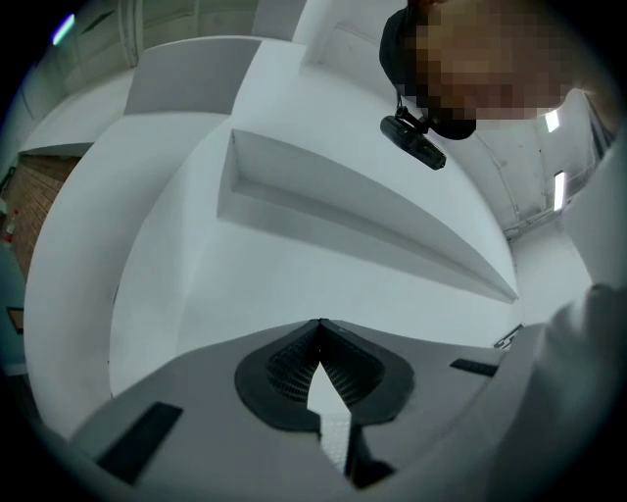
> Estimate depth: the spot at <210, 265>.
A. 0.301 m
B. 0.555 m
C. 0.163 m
A. 0.301 m
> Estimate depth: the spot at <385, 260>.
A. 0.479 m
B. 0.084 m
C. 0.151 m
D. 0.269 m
A. 0.479 m
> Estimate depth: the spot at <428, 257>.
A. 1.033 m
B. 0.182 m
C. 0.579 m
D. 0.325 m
C. 0.579 m
